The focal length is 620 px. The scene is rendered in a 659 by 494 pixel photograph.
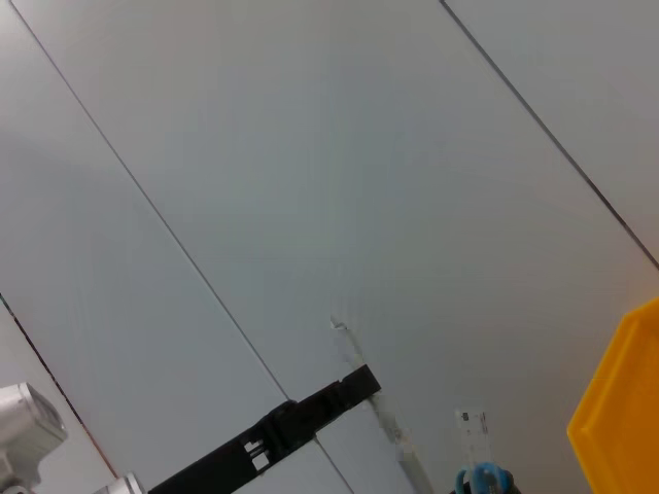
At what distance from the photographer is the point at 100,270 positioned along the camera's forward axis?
0.829 m

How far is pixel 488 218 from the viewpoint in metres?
0.531

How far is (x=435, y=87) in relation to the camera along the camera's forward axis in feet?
1.728

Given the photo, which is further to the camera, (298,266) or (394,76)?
(298,266)

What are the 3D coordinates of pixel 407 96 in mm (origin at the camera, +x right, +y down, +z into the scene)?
(61, -132, 540)

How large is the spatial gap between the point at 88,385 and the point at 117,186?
13.02 inches

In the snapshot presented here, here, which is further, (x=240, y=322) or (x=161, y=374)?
(x=161, y=374)

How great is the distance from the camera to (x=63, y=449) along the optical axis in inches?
36.19

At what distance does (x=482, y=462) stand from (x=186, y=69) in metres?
0.481

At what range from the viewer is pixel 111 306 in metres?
0.838

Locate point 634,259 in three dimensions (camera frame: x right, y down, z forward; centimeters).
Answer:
(23.0, 0.9, 48.6)

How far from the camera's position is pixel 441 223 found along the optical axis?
55.4 centimetres

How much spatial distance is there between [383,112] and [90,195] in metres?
0.433

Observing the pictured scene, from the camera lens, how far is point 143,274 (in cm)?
78.3

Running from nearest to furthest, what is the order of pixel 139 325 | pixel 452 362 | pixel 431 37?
pixel 431 37, pixel 452 362, pixel 139 325

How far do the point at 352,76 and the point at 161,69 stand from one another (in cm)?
23.6

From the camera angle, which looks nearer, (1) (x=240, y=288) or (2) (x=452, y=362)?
(2) (x=452, y=362)

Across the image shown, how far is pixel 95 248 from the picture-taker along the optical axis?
821 mm

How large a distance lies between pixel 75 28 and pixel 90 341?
0.419m

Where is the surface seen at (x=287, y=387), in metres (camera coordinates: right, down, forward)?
(-0.055, 0.157, 0.704)

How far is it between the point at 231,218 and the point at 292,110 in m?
0.147

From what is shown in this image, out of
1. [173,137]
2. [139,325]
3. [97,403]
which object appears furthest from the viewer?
[97,403]

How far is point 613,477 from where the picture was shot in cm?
33.9
